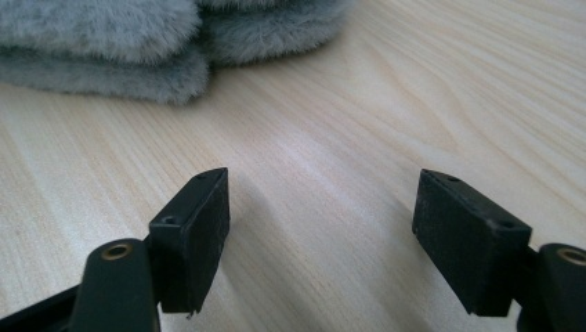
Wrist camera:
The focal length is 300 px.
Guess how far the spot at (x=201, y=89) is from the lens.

12.9 centimeters

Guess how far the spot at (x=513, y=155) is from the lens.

12.0 centimeters

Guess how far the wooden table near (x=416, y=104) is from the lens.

13.3 centimeters

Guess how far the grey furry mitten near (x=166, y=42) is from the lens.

10.6 centimeters

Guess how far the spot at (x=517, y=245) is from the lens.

6.1 centimeters

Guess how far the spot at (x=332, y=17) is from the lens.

13.8 centimeters

